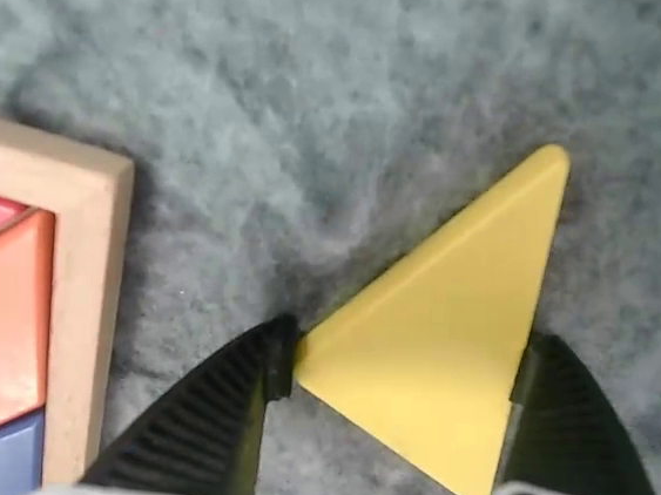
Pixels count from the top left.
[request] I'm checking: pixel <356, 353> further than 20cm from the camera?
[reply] No
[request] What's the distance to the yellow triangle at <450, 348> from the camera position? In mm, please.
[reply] The camera is separated from the yellow triangle at <450, 348> by 104mm.
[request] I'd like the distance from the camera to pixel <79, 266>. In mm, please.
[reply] Pixel <79, 266> lies at roughly 99mm from the camera.
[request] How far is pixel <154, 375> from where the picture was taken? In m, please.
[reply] Looking through the camera, pixel <154, 375> is about 0.125m away.
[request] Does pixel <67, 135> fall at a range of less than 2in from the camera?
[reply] No
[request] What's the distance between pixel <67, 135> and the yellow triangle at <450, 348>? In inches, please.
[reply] Taking depth into account, pixel <67, 135> and the yellow triangle at <450, 348> are 3.2in apart.
